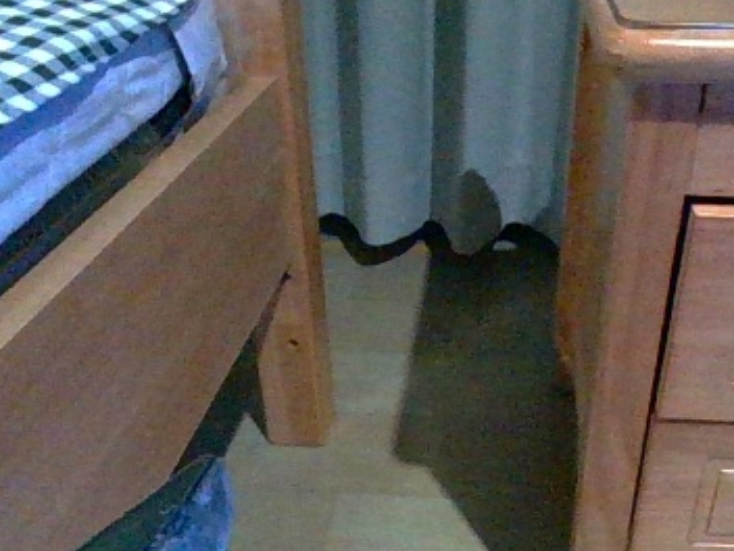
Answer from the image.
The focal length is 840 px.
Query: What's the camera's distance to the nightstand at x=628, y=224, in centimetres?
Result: It's 43.1 centimetres away.
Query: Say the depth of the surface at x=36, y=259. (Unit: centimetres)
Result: Depth: 40.2 centimetres.
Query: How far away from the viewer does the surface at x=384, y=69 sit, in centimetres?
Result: Looks like 104.1 centimetres.
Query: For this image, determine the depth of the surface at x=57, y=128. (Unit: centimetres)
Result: 42.1 centimetres, roughly.
